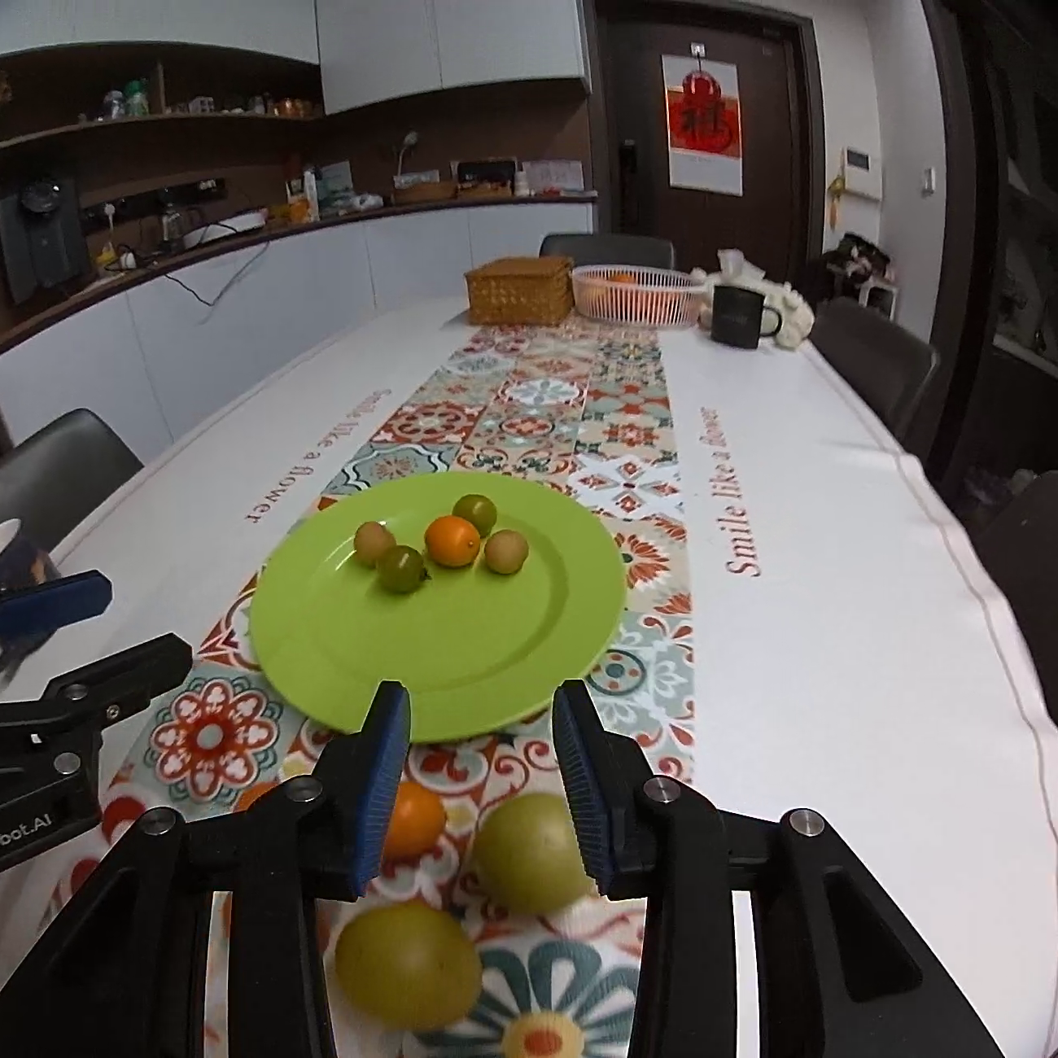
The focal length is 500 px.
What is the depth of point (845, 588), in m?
0.27
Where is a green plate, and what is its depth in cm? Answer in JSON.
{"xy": [480, 648], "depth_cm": 26.0}
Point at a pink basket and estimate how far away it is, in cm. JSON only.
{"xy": [647, 295], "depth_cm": 71.1}
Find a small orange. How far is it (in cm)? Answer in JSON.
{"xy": [453, 541], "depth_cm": 29.6}
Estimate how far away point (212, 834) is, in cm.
6.6
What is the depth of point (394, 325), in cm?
85.6
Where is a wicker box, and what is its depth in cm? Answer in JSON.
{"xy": [512, 288], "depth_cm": 73.3}
